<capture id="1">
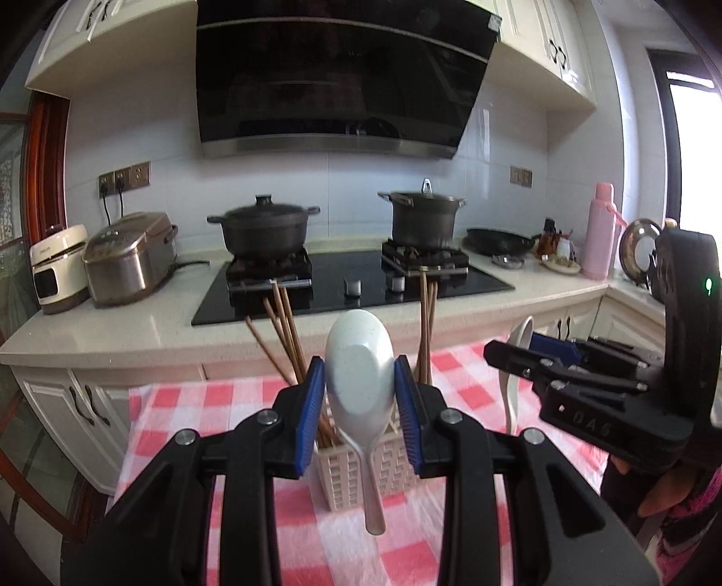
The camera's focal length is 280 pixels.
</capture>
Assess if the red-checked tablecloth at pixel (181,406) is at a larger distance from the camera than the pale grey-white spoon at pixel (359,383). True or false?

true

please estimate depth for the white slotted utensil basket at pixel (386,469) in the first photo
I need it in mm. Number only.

240

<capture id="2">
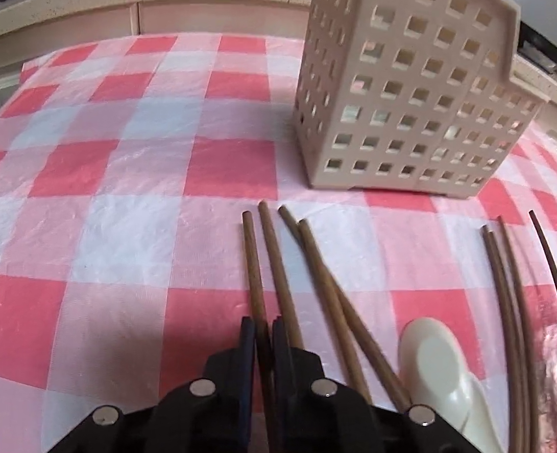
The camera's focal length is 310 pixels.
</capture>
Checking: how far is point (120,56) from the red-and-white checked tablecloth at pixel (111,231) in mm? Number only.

268

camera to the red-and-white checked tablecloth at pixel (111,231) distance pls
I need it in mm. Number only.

156

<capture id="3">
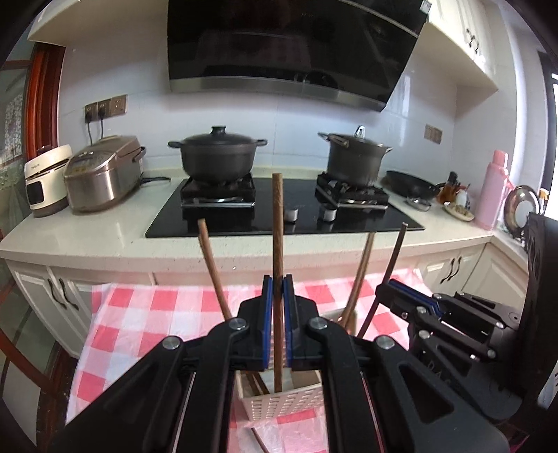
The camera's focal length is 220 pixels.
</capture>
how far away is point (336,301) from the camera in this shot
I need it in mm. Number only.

438

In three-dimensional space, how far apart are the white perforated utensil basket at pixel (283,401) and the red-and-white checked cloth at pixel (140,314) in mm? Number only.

340

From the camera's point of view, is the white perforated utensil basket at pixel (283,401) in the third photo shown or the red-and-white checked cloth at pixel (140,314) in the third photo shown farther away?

red-and-white checked cloth

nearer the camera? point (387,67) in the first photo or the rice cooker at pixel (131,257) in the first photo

rice cooker at pixel (131,257) in the first photo

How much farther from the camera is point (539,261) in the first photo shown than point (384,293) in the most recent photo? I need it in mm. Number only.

857

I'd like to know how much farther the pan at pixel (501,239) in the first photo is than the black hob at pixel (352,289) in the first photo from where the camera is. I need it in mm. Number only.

371

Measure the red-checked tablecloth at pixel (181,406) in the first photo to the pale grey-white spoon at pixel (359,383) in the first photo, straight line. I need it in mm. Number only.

459

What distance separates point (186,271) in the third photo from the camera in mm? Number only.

398

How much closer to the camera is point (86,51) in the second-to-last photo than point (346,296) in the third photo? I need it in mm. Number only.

141

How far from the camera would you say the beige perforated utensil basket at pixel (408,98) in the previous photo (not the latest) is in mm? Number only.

143

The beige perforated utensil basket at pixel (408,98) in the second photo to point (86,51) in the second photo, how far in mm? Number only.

397

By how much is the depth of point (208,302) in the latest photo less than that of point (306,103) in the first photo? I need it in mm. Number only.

266

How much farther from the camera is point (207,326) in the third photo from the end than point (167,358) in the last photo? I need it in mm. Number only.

425

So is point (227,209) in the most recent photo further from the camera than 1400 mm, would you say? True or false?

false

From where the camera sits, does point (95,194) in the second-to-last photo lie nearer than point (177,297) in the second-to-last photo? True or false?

false

